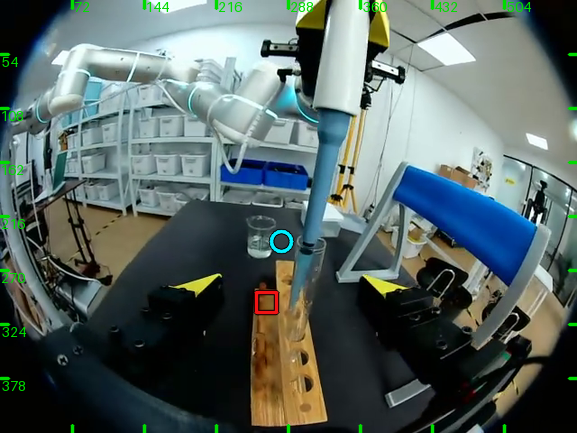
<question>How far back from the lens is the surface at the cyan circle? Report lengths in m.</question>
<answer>0.52 meters</answer>
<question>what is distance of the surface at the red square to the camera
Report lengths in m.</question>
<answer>0.29 meters</answer>
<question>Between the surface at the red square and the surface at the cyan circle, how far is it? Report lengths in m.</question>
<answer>0.24 meters</answer>
